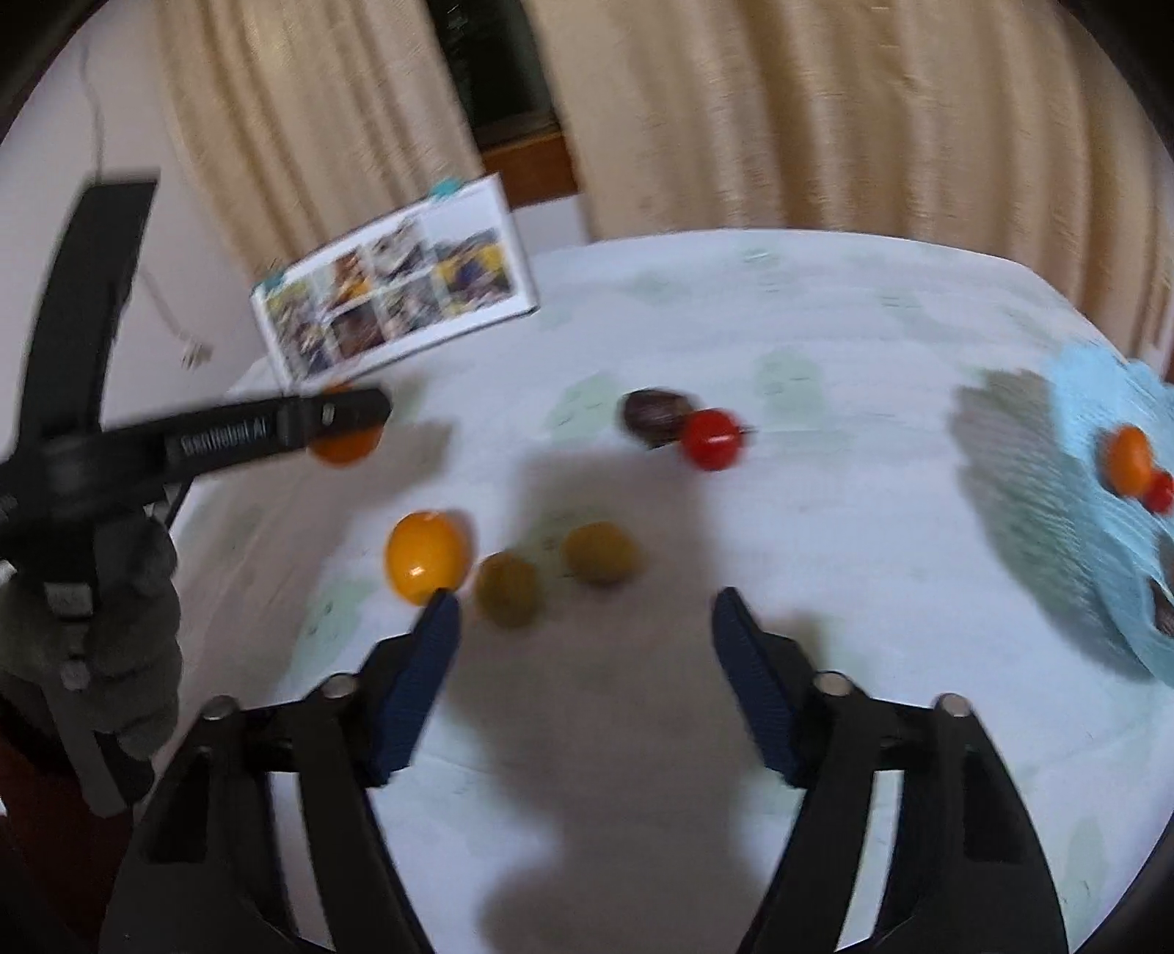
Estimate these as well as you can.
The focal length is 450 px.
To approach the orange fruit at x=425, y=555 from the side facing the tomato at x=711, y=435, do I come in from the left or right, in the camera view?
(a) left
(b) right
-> (b)
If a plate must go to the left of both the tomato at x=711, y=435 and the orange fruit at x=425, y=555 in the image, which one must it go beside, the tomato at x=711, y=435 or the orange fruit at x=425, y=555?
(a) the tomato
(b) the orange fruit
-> (b)
